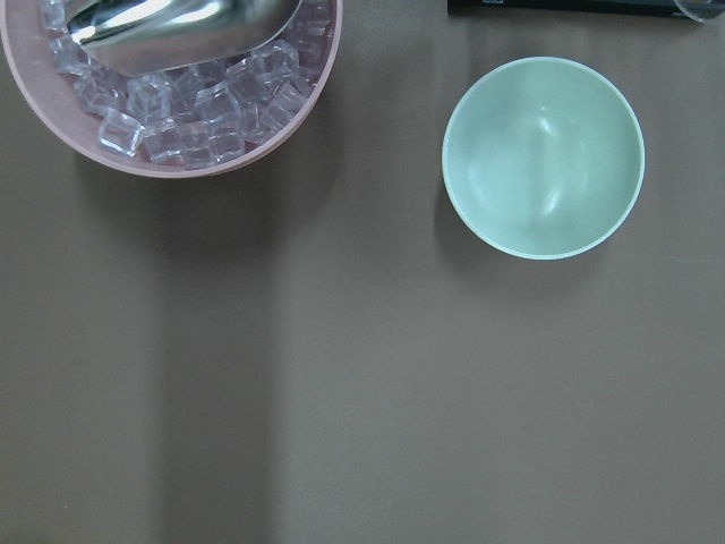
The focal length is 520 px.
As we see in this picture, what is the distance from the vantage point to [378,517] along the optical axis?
1.319ft

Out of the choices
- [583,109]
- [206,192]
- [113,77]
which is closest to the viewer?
[113,77]

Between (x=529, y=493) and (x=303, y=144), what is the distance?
321 mm

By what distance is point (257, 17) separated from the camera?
303 millimetres

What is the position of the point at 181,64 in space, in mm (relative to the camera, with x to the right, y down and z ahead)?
(-113, -129, 326)

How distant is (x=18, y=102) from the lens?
0.40m

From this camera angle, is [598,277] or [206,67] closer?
[206,67]

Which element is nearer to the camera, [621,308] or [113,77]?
[113,77]

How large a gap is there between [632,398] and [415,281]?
7.56 inches

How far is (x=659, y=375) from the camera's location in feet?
1.33

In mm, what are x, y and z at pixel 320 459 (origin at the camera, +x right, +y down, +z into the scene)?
(-34, 145, 401)

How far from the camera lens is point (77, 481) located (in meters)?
0.40

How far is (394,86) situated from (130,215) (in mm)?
225

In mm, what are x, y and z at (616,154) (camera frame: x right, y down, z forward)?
(178, -81, 368)

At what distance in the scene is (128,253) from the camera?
39.9cm

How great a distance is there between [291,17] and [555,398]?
1.076 ft

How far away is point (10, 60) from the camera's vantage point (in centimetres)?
30.5

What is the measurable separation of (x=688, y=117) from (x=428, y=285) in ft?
0.80

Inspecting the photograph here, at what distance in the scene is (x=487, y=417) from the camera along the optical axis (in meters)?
0.40

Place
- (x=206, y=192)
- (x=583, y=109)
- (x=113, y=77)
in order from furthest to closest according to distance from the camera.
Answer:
1. (x=206, y=192)
2. (x=583, y=109)
3. (x=113, y=77)

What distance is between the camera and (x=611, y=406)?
1.332ft

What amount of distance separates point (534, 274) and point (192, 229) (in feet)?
0.87
